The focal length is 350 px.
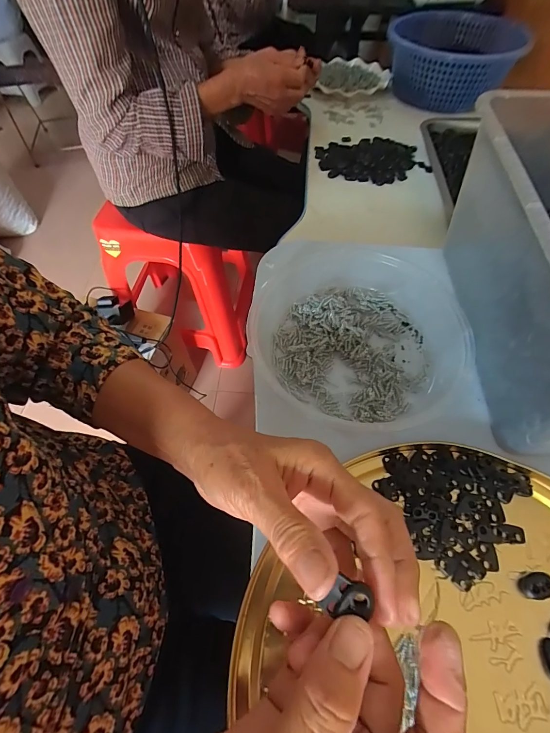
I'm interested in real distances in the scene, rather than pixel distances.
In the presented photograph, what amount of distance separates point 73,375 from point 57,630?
0.177m

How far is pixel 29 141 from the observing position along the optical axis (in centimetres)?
196.4

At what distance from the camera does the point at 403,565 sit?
0.185m

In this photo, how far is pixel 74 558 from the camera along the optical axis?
0.242m

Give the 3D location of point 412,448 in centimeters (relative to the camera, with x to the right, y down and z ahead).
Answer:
(11.6, 6.9, 29.2)

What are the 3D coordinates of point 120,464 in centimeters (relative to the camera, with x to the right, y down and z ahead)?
(-16.9, 10.7, 37.9)

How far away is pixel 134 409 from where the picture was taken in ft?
0.867

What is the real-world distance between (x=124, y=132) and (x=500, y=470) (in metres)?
0.712

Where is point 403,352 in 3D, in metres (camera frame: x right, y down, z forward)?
(0.126, -0.014, 0.339)

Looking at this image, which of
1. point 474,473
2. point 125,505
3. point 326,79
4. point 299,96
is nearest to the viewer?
point 474,473

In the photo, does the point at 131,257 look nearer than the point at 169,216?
No

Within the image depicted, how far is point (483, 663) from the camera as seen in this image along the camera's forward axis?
0.222 metres

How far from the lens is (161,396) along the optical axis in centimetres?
26.2

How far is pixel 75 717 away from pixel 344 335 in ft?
1.112

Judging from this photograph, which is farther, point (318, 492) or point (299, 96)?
point (299, 96)

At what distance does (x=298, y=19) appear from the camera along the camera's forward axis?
169.7 cm

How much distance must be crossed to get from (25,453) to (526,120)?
1.568 ft

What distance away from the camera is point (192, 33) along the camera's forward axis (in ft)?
2.194

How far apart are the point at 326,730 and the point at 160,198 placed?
2.506 feet

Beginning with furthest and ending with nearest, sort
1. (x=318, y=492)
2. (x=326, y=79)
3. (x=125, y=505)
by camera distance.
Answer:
(x=326, y=79), (x=125, y=505), (x=318, y=492)

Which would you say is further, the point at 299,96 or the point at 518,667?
the point at 299,96

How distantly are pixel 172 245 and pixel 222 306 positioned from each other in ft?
0.870

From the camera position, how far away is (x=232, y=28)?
1.036 m
